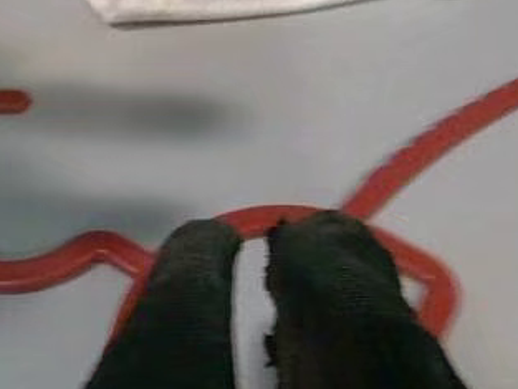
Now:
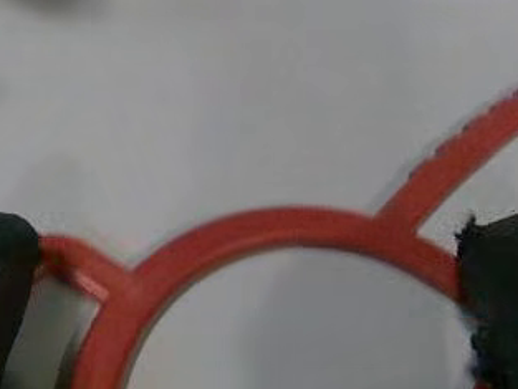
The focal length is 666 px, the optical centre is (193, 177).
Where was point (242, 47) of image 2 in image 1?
[53, 119]
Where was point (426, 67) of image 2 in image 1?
[203, 101]
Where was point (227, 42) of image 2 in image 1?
[40, 117]
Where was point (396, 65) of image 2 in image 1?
[178, 105]
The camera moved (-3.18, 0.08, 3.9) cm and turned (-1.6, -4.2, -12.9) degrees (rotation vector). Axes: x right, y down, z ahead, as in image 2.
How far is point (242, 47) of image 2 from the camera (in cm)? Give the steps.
In image 1: (53, 119)
Lens distortion: small
Without the rotation = (53, 119) rotated by (1.6, 4.2, 12.9) degrees = (121, 77)
Parallax in x = 121 - 242 = -121 px
Pixels from centre = 121 - 193 = -72 px
Depth = (focal length * move right - pixels from centre * move ahead) / parallax = (666 * (-3.18) - (-72) * 3.9) / (-121) = (-2117.88 - (-280.8)) / (-121) = -1837.08 / (-121) = 15.2 cm
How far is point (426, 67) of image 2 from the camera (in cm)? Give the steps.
In image 1: (203, 101)
Lens distortion: small
Without the rotation = (203, 101) rotated by (1.6, 4.2, 12.9) degrees = (271, 92)
Parallax in x = 271 - 426 = -155 px
Pixels from centre = 271 - 193 = 78 px
Depth = (focal length * move right - pixels from centre * move ahead) / parallax = (666 * (-3.18) - 78 * 3.9) / (-155) = (-2117.88 - 304.2) / (-155) = -2422.08 / (-155) = 15.6 cm
